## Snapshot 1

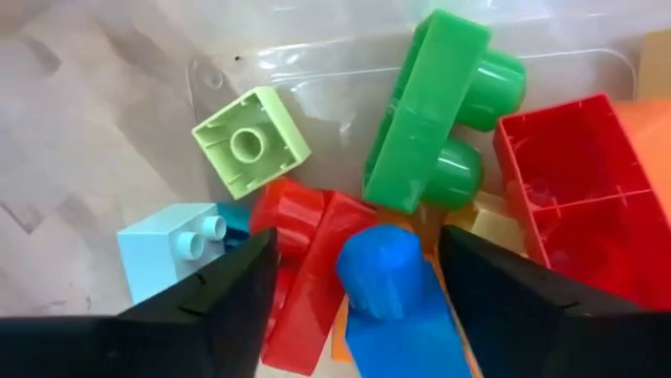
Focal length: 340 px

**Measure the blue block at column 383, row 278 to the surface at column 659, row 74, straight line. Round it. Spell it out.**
Five inches

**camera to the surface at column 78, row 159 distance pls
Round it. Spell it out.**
Seven inches

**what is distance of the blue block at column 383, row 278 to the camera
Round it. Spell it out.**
Four inches

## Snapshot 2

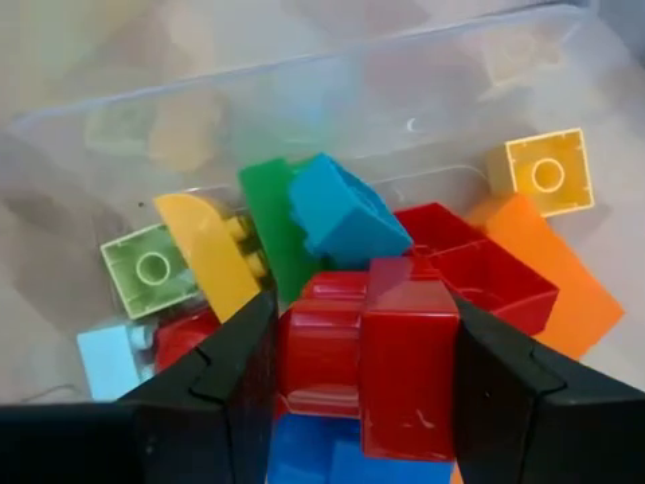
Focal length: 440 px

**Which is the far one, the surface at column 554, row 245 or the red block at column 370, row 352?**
The surface at column 554, row 245

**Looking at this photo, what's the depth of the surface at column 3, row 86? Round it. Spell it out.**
Seven inches

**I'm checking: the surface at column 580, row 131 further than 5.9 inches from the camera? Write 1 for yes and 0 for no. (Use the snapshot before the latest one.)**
0

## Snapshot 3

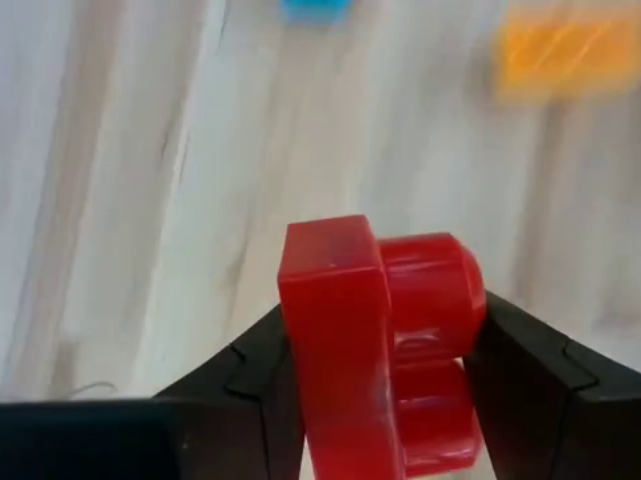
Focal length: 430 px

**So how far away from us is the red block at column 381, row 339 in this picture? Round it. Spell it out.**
Three inches

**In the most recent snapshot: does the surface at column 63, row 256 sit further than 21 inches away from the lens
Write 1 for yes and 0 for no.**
0

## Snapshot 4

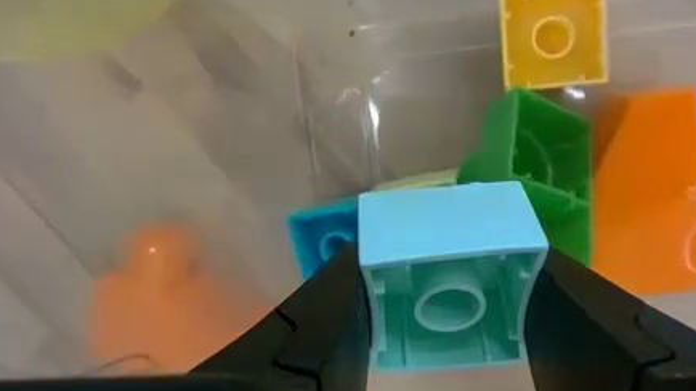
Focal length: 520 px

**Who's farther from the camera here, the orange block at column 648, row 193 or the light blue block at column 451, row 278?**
The orange block

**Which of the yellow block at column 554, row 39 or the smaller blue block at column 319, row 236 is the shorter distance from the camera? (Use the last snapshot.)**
The yellow block

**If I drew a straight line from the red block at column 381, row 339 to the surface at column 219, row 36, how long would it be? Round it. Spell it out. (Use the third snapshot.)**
Eight inches

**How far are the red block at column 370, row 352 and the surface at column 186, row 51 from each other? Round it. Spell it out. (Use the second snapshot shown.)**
Six inches

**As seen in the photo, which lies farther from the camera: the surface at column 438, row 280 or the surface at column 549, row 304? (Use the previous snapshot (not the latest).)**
The surface at column 549, row 304

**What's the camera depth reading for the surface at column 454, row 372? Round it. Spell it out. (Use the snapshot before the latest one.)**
Three inches

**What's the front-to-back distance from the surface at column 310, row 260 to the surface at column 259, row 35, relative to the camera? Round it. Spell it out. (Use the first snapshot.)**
One inch

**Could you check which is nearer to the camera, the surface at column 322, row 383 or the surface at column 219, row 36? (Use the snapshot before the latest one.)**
The surface at column 322, row 383

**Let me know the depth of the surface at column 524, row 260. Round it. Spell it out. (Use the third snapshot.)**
Eight inches

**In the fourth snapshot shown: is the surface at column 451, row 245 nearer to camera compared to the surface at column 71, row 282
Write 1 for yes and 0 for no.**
1

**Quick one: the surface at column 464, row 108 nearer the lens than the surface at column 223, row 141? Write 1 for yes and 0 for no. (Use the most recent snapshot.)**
1

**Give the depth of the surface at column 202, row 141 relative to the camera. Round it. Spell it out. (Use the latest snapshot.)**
Nine inches

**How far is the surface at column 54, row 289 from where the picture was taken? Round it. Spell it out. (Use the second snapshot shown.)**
Eight inches

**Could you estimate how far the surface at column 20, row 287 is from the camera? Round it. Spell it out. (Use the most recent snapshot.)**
Eleven inches

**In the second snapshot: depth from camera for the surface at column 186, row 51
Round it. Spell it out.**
Seven inches

